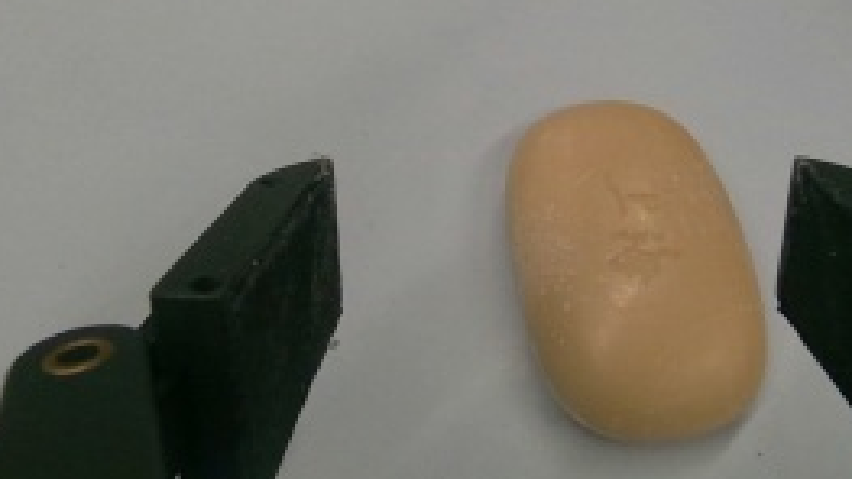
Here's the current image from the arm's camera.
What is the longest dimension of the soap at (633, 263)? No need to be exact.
90 mm
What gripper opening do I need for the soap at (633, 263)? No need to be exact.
56 mm
